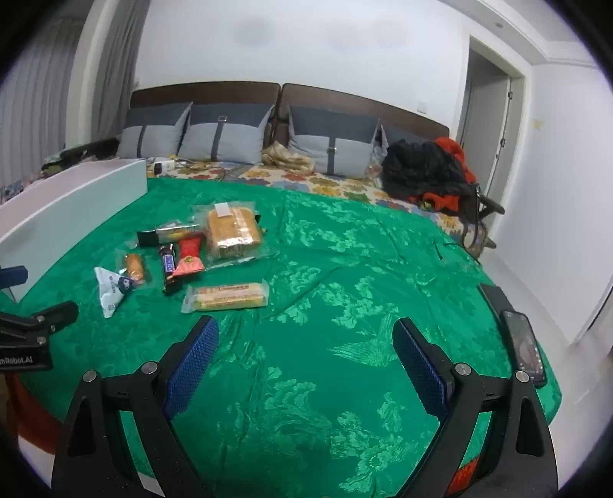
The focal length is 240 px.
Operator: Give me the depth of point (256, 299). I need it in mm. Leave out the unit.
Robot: 247
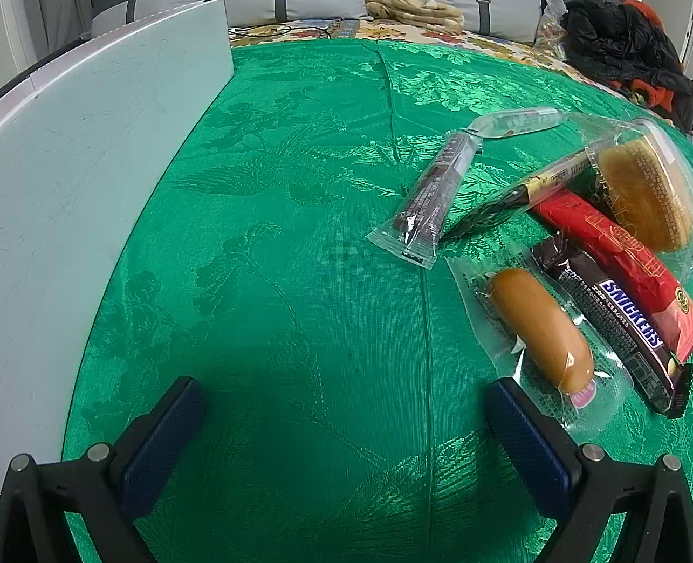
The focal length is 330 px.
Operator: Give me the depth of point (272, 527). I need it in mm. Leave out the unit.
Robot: 81
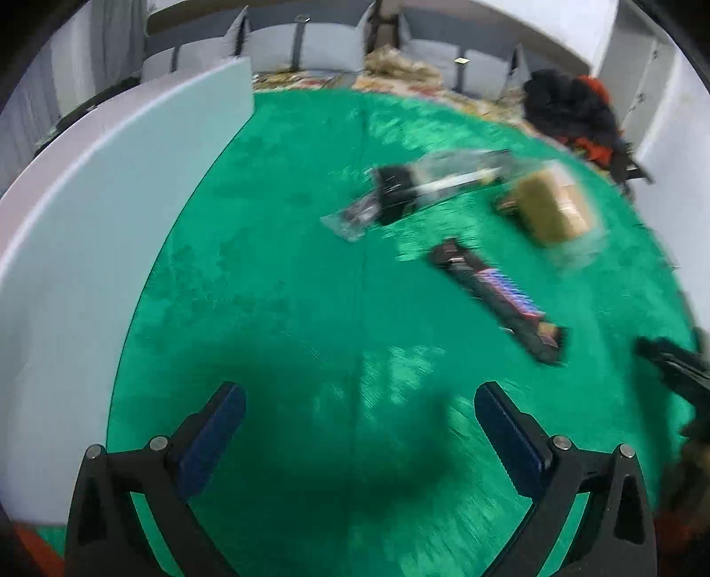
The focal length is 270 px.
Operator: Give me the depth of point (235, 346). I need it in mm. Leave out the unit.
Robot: 135
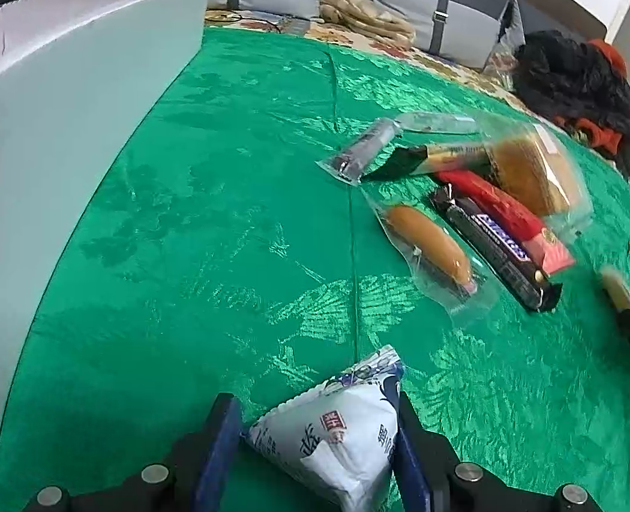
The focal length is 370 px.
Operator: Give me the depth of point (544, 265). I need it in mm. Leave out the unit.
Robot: 197
